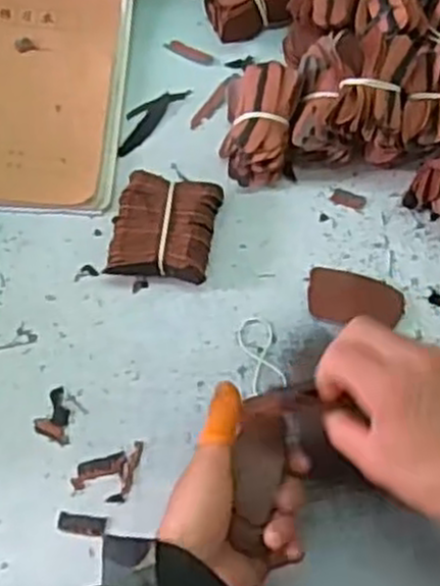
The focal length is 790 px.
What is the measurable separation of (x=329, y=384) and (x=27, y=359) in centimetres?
23.6

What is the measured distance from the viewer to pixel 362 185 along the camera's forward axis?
0.612m

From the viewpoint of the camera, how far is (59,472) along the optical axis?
567 mm

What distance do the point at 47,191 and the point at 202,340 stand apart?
0.162 m

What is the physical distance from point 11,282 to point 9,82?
6.22 inches

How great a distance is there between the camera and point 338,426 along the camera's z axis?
47.7cm

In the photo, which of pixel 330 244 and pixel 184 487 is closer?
pixel 184 487

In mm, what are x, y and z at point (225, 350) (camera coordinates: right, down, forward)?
(4, 40, 584)

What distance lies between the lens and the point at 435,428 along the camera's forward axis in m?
0.420

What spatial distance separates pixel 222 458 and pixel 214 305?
0.425 ft

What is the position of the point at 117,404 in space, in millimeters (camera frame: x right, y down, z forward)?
(-71, 77, 576)

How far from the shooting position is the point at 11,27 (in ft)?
2.045

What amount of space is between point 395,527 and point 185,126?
1.098ft

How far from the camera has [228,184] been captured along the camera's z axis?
60.9 cm

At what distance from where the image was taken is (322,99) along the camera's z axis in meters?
0.581

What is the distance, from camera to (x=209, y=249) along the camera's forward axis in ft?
1.970

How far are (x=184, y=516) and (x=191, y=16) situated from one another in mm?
394

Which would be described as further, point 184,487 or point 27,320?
point 27,320

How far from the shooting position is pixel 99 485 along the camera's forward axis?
22.27 inches

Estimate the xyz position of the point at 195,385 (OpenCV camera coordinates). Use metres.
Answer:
(-0.017, 0.065, 0.579)
